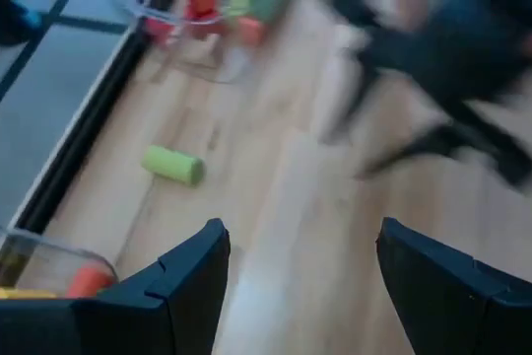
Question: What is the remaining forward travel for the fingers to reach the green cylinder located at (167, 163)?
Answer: 241mm.

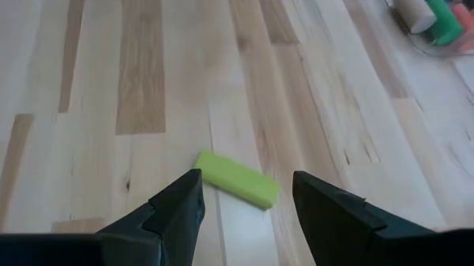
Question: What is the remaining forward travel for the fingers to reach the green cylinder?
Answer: 275mm.

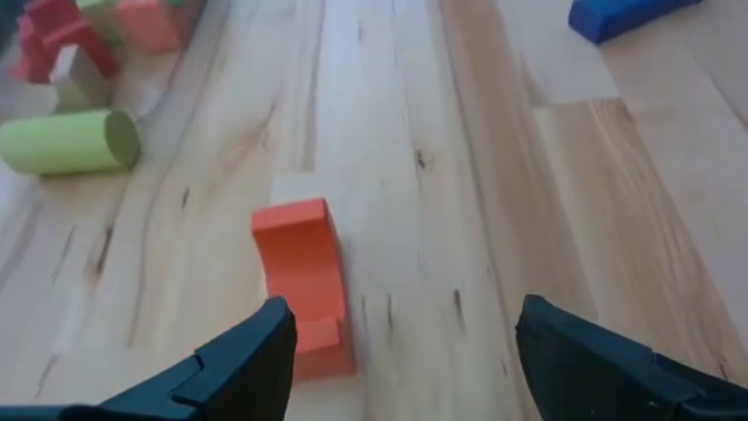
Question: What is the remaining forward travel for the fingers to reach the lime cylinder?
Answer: 125mm.

